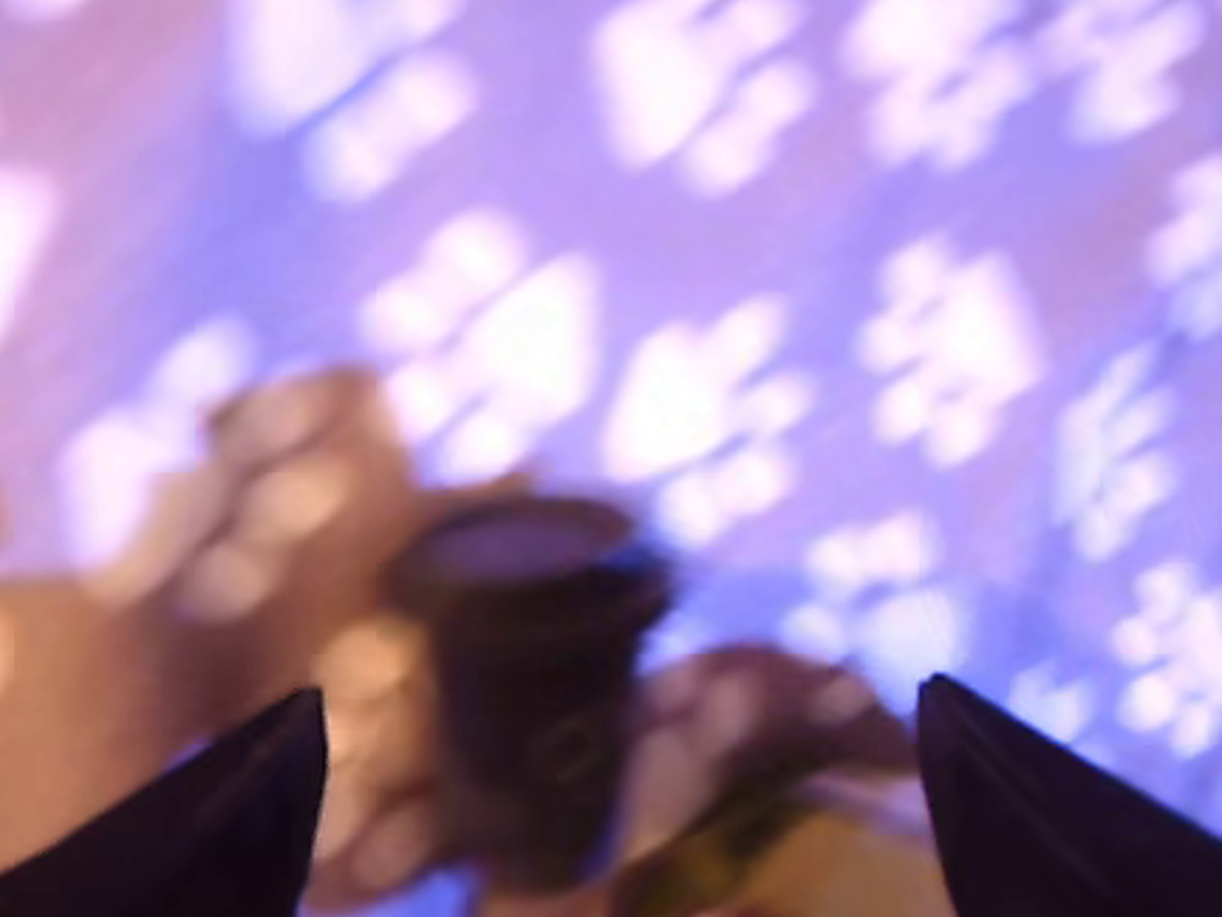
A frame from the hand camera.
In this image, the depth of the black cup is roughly 17.2 cm.
